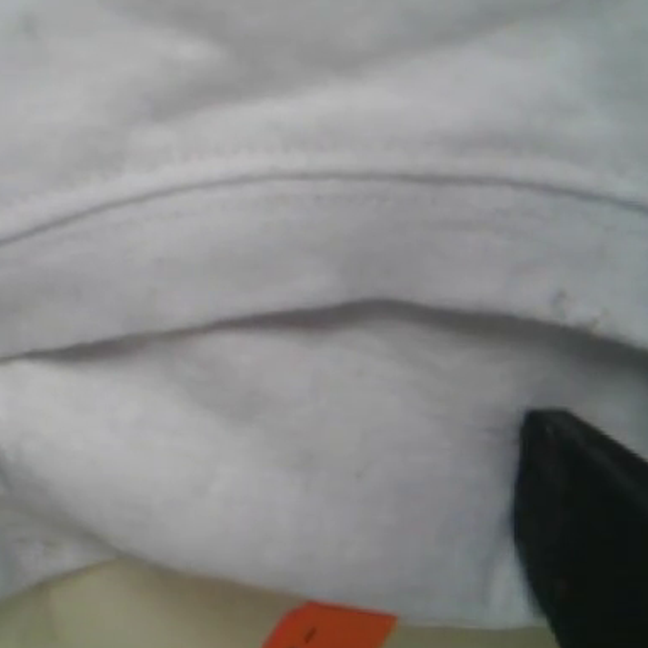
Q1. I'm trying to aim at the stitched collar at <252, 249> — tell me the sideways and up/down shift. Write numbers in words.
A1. zero centimetres right; three centimetres up

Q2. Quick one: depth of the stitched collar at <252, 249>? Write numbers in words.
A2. eleven centimetres

